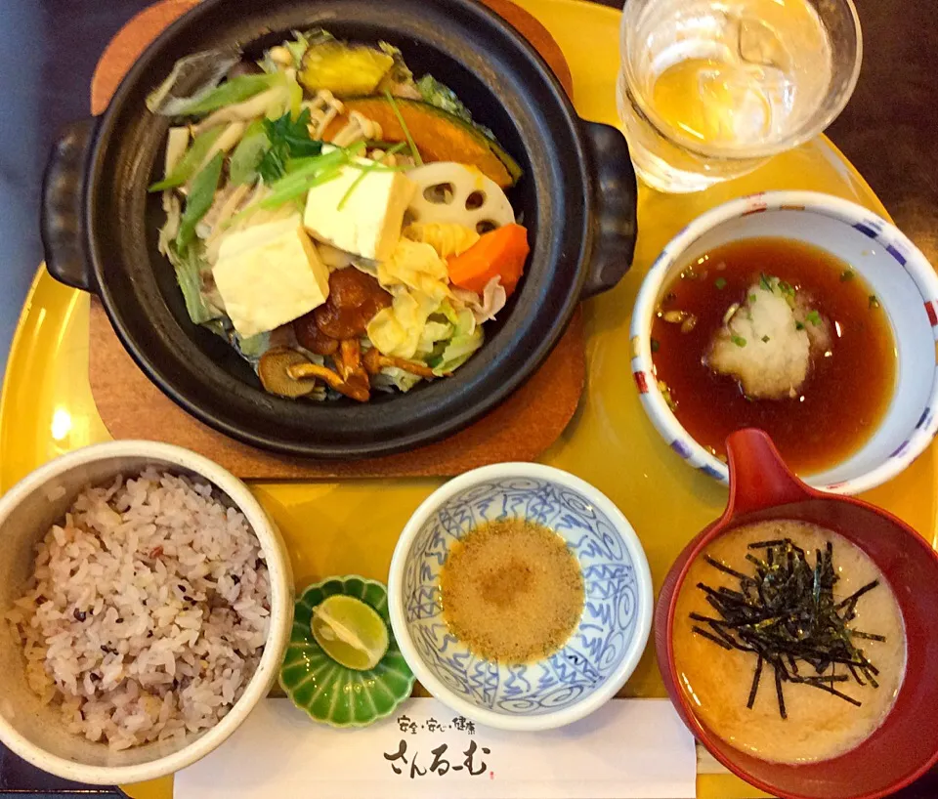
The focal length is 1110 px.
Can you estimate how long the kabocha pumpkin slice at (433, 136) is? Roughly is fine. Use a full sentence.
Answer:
The true length of the kabocha pumpkin slice at (433, 136), not its pixel size, is 7 cm.
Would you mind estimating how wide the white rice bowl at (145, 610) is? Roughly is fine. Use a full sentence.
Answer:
A gripper closing on the white rice bowl at (145, 610) needs an opening of about 10 cm.
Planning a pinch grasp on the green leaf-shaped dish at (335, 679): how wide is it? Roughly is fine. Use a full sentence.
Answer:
The span of the green leaf-shaped dish at (335, 679) from edge to edge is 6 cm.
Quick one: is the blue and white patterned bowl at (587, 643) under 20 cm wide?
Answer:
yep
